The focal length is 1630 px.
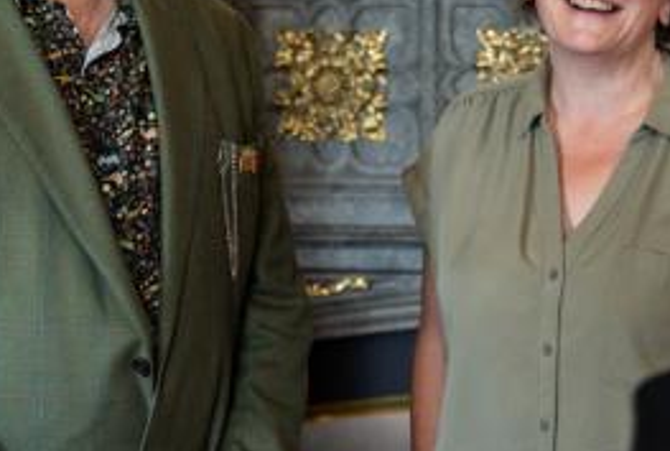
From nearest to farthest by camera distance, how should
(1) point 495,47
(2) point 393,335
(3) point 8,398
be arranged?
(3) point 8,398 → (2) point 393,335 → (1) point 495,47

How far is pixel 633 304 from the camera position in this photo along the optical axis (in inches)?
79.6

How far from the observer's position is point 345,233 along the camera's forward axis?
456 centimetres

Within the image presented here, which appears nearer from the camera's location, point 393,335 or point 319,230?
point 393,335

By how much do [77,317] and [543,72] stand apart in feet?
2.47

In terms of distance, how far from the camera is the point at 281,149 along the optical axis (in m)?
4.55

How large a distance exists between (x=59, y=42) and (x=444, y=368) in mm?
698

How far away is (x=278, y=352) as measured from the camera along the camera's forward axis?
2.24 metres

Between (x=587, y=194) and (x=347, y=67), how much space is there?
2414 millimetres

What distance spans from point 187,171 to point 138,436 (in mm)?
336

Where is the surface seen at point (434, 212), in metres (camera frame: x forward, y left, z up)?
(2.25, -0.14, 0.02)

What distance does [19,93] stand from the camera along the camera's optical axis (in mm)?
1975

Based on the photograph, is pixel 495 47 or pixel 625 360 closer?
pixel 625 360

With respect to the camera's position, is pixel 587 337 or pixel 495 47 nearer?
pixel 587 337

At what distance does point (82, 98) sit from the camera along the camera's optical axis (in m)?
2.08

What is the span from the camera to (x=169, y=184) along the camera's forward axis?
2.05 m

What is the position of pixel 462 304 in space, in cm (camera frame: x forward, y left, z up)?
(211, -17, -10)

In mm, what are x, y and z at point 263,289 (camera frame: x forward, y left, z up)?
(2275, 99, -88)

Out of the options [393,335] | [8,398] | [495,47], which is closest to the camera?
[8,398]

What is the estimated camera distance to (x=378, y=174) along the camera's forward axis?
453 cm

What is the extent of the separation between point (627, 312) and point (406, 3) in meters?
2.55

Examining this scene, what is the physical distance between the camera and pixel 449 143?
7.39 ft

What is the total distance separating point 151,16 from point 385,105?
242 centimetres
